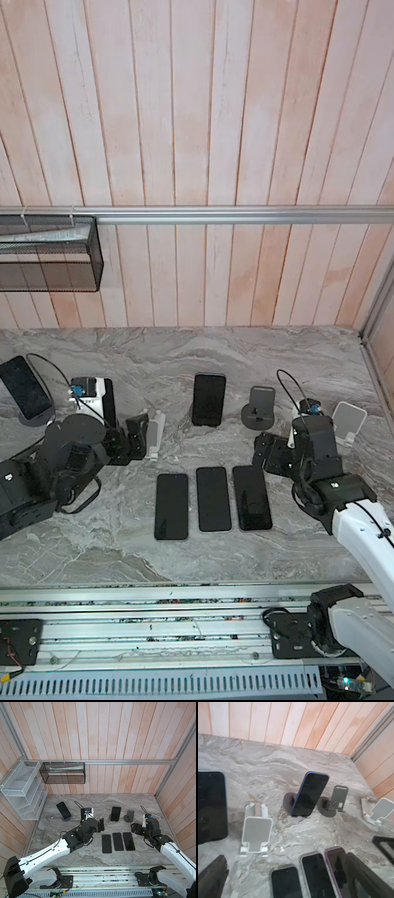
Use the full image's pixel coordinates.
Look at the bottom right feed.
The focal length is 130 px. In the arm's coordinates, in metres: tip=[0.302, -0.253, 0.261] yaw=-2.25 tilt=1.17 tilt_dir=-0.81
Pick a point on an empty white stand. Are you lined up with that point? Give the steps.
Empty white stand: at (257, 831)
Where the gripper would land if it went straight down: (250, 887)
Offset right in the picture ≈ -0.005 m (as if seen from straight overhead; perspective puts the point's pixel right of the landing spot)
Offset up in the picture ≈ 0.097 m
Picture right, in the arm's axes = (cos(yaw), sin(yaw)) = (cos(-2.25), sin(-2.25)) = (-0.628, -0.778)
Picture up, in the arm's axes = (-sin(yaw), cos(yaw)) = (0.778, -0.628)
Move = offset right * picture right + offset up * picture up = -0.005 * (-0.628, -0.778) + 0.097 * (0.778, -0.628) = (0.079, -0.057) m
New position = tip + move = (0.302, -0.253) + (0.079, -0.057) = (0.381, -0.310) m
Length of the move = sqrt(0.079^2 + (-0.057)^2) = 0.097 m
Lined up (within 0.02 m)? 0.097 >= 0.02, so no
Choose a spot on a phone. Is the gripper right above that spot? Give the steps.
Phone: at (206, 806)
Where the gripper would land if it went straight down: (250, 887)
Offset right in the picture ≈ -0.115 m
Offset up in the picture ≈ 0.119 m
Picture right, in the arm's axes = (cos(yaw), sin(yaw)) = (cos(-2.25), sin(-2.25)) = (-0.628, -0.778)
Picture up, in the arm's axes = (-sin(yaw), cos(yaw)) = (0.778, -0.628)
Move = offset right * picture right + offset up * picture up = -0.115 * (-0.628, -0.778) + 0.119 * (0.778, -0.628) = (0.165, 0.015) m
New position = tip + move = (0.302, -0.253) + (0.165, 0.015) = (0.467, -0.238) m
Length of the move = sqrt(0.165^2 + 0.015^2) = 0.166 m
Lined up (within 0.02 m)? 0.166 >= 0.02, so no
